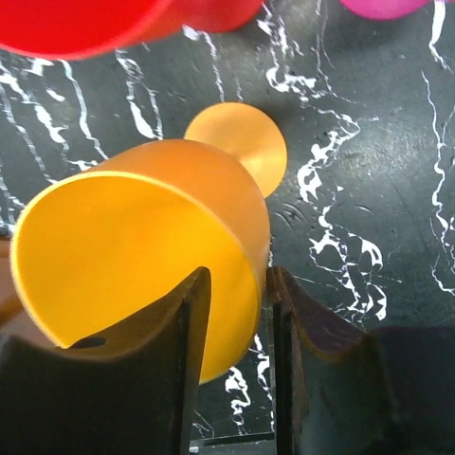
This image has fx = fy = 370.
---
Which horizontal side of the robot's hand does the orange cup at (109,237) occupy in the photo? left
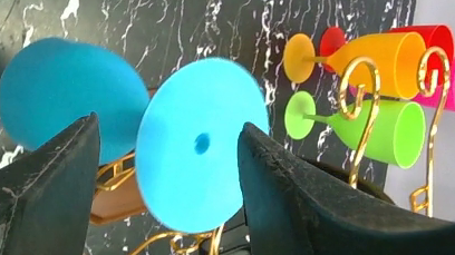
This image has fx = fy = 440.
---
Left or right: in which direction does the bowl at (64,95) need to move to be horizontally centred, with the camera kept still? right
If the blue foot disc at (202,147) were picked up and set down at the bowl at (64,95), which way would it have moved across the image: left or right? left
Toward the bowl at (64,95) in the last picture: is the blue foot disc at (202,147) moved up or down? up
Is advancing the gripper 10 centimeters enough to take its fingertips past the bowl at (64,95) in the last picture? yes
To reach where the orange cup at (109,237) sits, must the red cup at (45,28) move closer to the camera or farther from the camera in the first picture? farther
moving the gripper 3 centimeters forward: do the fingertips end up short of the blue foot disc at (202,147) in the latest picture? no
